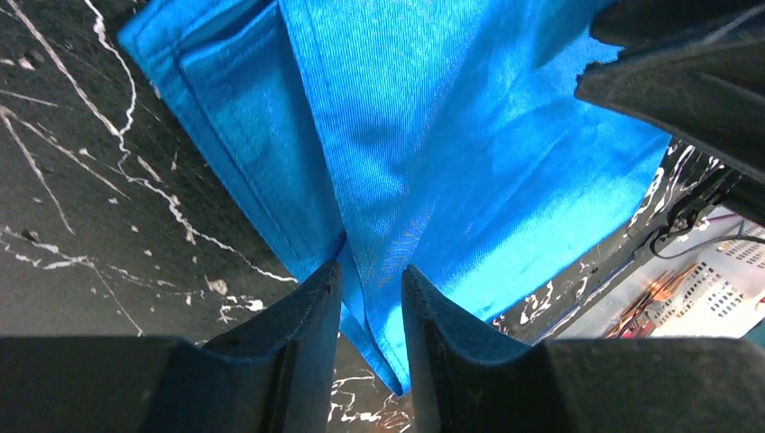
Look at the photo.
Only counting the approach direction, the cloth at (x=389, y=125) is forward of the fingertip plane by three centimetres.
